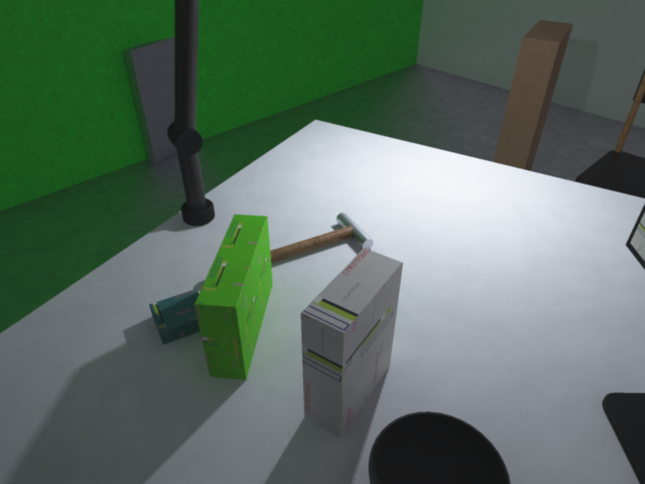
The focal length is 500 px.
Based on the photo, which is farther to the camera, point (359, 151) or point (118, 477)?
point (359, 151)

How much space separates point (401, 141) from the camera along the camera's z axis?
1421mm

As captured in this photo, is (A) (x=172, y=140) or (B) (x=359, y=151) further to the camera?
(B) (x=359, y=151)

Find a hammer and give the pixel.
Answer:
(325,239)

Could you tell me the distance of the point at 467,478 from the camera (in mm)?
626

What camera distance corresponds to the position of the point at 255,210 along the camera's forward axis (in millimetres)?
1132

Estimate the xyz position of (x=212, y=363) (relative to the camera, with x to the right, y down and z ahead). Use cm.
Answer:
(-16.5, 18.1, 74.1)

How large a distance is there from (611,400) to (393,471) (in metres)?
0.35

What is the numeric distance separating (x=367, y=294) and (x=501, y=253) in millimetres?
510

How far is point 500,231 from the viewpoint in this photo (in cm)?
106.8

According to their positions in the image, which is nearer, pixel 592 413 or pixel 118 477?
pixel 118 477

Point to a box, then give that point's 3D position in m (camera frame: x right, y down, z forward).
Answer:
(235, 298), at (-0.119, 0.077, 0.678)

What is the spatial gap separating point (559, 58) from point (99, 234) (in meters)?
2.32

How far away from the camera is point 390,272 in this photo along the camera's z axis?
63.9 cm

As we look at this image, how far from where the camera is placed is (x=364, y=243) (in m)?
1.00

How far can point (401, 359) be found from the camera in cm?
79.0

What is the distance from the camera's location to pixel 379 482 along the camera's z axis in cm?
60.5

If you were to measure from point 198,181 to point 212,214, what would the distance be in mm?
88

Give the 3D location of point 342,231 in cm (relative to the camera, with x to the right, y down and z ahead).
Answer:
(4.1, -2.3, 102.7)
